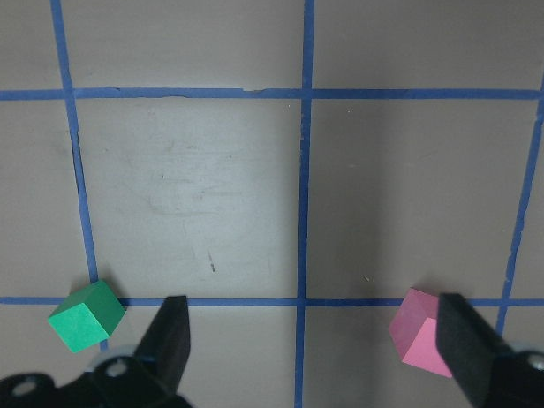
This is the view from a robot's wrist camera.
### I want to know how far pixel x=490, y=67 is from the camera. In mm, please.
400 millimetres

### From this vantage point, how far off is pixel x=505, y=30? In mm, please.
389 millimetres

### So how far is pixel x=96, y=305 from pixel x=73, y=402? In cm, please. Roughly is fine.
39 centimetres

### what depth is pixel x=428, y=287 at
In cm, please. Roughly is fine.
47 centimetres

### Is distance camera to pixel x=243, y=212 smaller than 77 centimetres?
yes

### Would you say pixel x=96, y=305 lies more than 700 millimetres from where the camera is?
no

